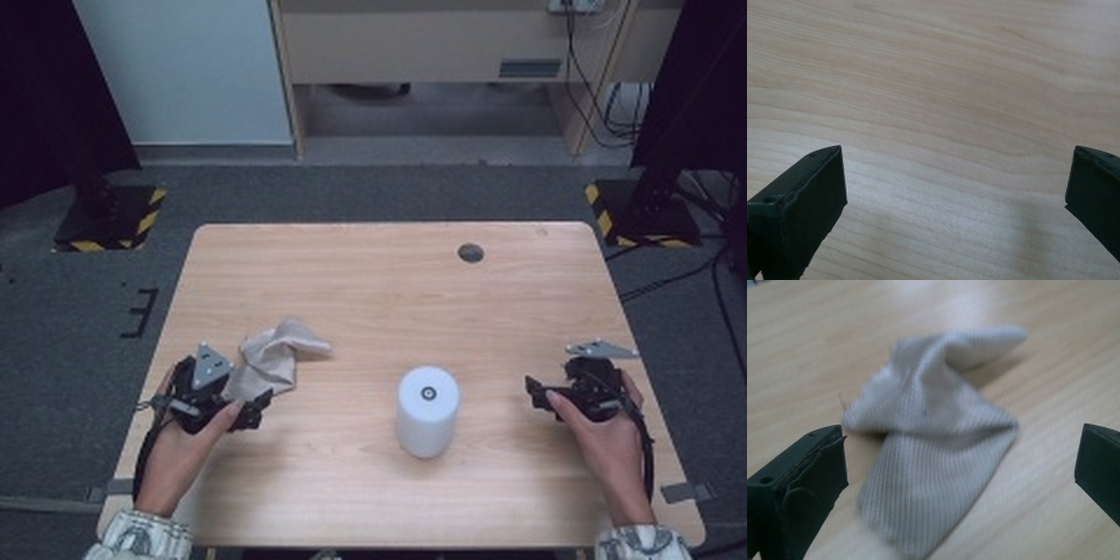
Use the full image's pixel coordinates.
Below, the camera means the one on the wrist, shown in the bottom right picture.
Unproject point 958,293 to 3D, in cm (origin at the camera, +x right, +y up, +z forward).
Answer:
(3.1, 15.4, 30.6)

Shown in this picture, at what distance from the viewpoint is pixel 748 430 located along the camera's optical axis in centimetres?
21.3

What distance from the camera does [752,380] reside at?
247 mm

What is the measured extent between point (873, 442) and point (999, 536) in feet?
0.370

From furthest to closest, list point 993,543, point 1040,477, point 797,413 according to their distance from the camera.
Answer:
point 797,413 > point 1040,477 > point 993,543

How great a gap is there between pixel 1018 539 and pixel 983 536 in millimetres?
21

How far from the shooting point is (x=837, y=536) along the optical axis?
0.162 metres

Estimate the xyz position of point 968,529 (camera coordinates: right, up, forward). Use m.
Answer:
(0.022, -0.069, 0.159)

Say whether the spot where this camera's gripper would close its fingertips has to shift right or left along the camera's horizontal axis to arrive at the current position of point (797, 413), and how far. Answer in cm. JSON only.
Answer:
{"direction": "left", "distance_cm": 12.9}

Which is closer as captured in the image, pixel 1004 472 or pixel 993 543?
pixel 993 543

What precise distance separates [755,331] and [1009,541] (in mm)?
342

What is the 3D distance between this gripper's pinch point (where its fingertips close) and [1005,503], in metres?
0.081

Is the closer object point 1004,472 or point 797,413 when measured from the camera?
point 1004,472

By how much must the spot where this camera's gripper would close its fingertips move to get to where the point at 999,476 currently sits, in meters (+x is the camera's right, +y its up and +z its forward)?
(0.036, -0.033, 0.064)

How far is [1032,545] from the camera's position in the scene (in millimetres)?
151

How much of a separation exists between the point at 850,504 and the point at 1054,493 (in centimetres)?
13.8

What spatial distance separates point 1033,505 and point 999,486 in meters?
0.024

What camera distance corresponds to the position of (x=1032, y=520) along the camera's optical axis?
0.521 feet

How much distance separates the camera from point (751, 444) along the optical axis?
0.206 meters

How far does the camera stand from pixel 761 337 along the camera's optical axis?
11.24 inches

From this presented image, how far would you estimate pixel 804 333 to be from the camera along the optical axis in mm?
285

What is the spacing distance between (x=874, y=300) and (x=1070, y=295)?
0.231 metres

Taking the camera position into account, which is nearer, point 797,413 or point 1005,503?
point 1005,503

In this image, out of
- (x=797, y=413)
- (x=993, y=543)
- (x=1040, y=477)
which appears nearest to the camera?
(x=993, y=543)

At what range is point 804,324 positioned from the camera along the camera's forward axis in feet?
0.961

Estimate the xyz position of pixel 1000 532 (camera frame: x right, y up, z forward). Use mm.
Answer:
(42, -70, 157)
